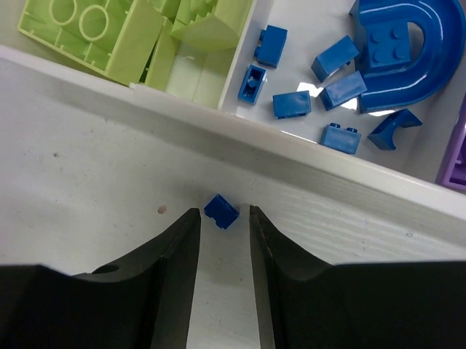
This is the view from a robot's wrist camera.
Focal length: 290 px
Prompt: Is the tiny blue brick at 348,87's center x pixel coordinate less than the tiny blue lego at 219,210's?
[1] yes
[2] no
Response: 2

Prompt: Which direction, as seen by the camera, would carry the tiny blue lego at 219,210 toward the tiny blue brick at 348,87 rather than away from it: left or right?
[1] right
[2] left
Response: 1

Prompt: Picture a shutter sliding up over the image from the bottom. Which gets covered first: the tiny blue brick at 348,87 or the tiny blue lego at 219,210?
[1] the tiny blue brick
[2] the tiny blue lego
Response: 2

